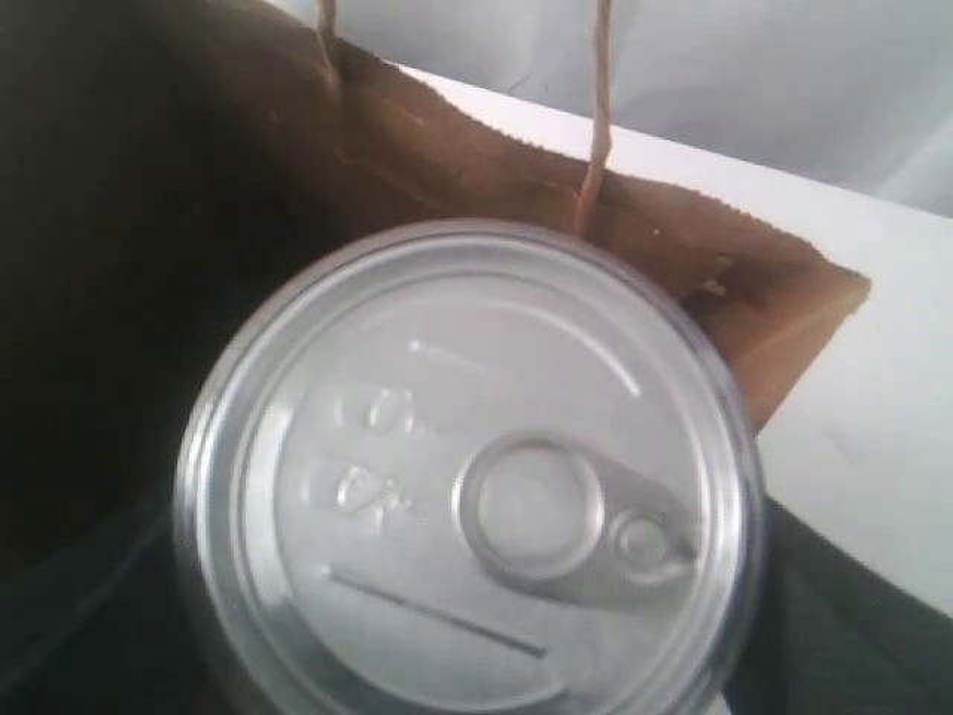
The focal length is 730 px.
[request] how much distance between gripper fingers and the can at 468,483
Use cm.
[reply] 1.8 centimeters
